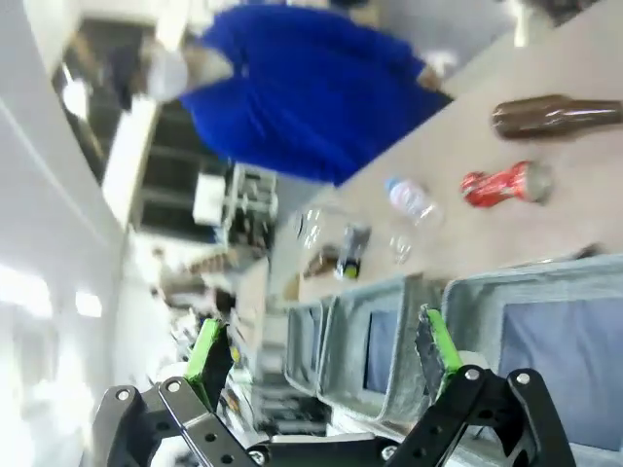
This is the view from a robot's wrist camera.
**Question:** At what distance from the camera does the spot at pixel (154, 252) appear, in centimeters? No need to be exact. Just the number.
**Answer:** 567

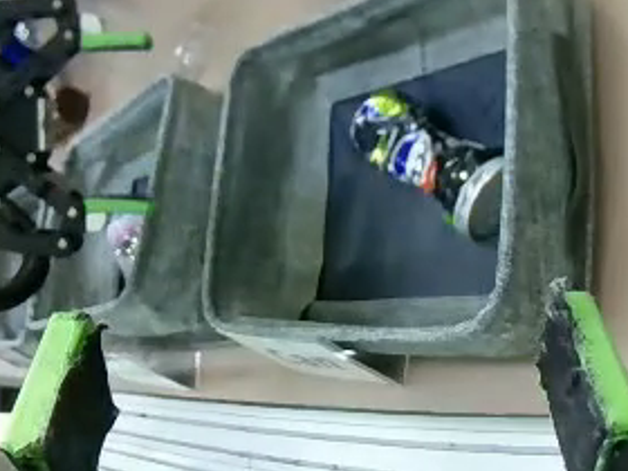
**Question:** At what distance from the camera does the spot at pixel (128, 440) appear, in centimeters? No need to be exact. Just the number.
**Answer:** 115

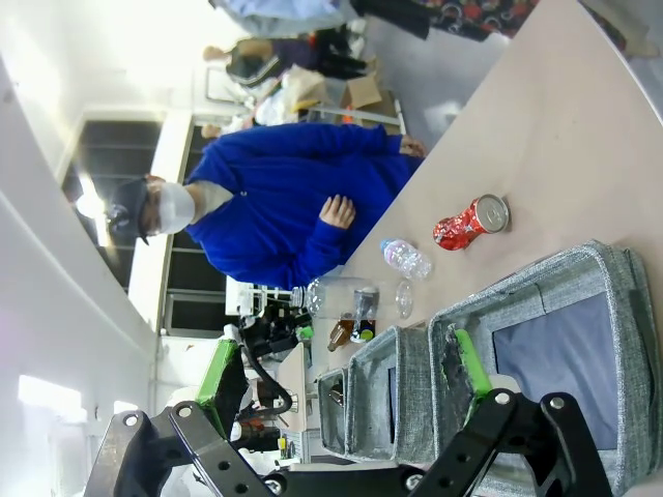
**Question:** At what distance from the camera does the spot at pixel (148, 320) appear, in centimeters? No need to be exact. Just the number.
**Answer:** 539

